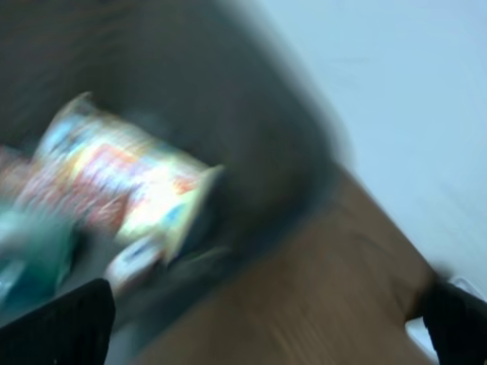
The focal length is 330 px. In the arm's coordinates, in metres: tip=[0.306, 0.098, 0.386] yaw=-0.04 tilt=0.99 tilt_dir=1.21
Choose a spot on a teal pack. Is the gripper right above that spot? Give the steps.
Teal pack: at (1, 252)
Where the gripper would land: (131, 332)
Error right in the image: about -0.146 m
Error up in the image: about 0.070 m
Image right, in the arm's axes = (cos(yaw), sin(yaw)) = (cos(-0.04), sin(-0.04)) = (0.999, -0.040)
Image up, in the arm's axes = (-sin(yaw), cos(yaw)) = (0.040, 0.999)
Move = error right * image right + error up * image up = -0.146 * (0.999, -0.040) + 0.070 * (0.040, 0.999) = (-0.143, 0.076) m
Target = tip + move = (0.306, 0.098) + (-0.143, 0.076) = (0.163, 0.174) m
Length of the move = sqrt((-0.143)^2 + 0.076^2) = 0.162 m
Lined up (within 0.02 m)? 0.162 >= 0.02, so no
